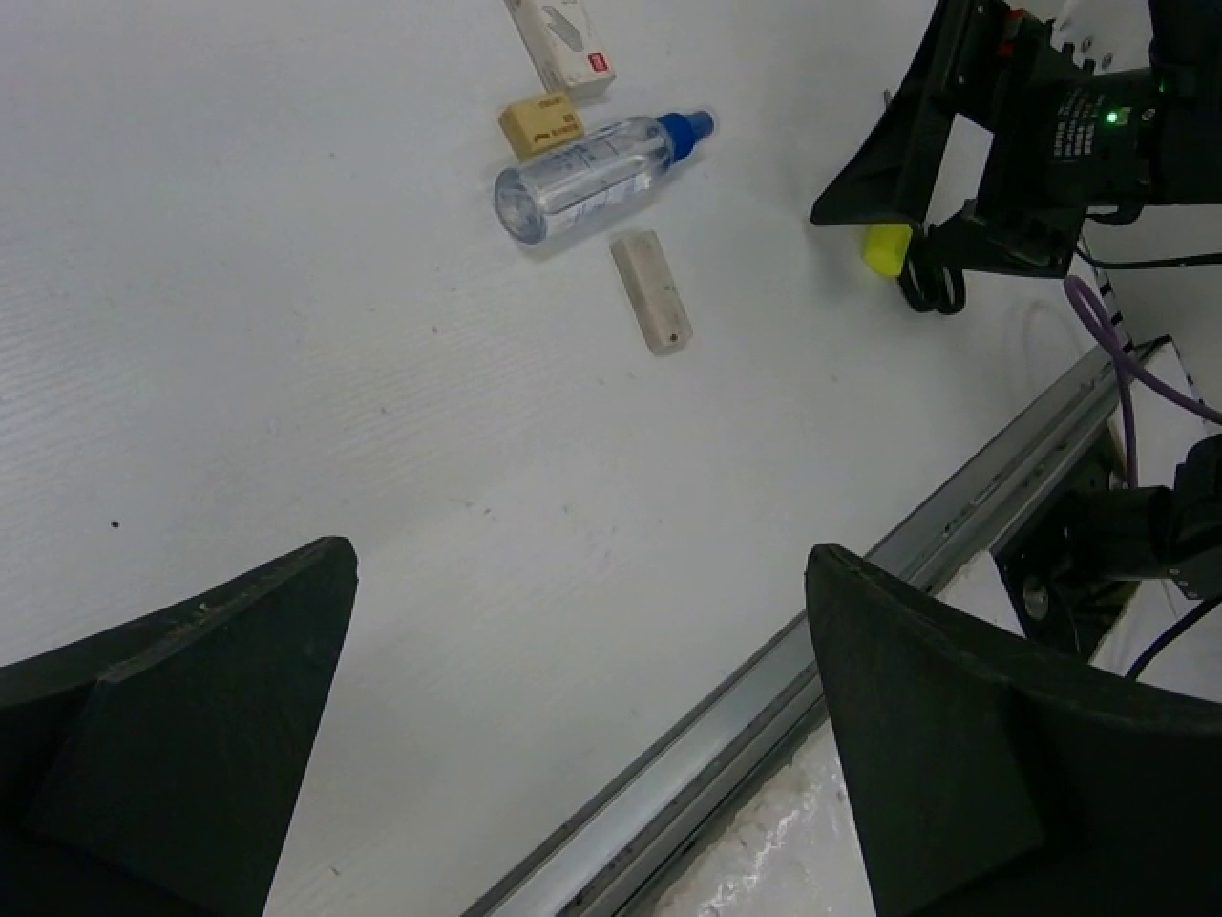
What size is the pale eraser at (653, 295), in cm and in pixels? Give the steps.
Real size ≈ 5.7 cm
Opposite edges: (630, 233), (674, 350)
Size in the image = √((674 − 630)² + (350 − 233)²) = 125 px
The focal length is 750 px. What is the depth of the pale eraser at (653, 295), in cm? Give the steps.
Depth = focal length × real size / size in the image = 750 × 5.7 / 125 = 34.2 cm
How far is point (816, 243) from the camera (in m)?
0.43
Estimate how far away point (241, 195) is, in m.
0.26
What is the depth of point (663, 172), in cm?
34.4
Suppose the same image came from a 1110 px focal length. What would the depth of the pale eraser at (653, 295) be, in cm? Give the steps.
Depth = focal length × real size / size in the image = 1110 × 5.7 / 125 = 50.6 cm
